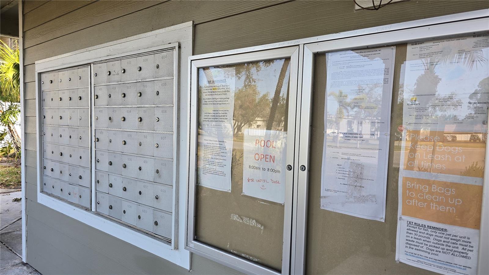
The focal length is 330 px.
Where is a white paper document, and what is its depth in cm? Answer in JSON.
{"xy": [357, 132], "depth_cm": 105.7}
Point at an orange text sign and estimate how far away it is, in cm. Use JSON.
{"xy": [445, 152], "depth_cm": 93.5}
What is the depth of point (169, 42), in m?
1.579
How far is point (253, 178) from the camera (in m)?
1.279
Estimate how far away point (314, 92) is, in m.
1.131
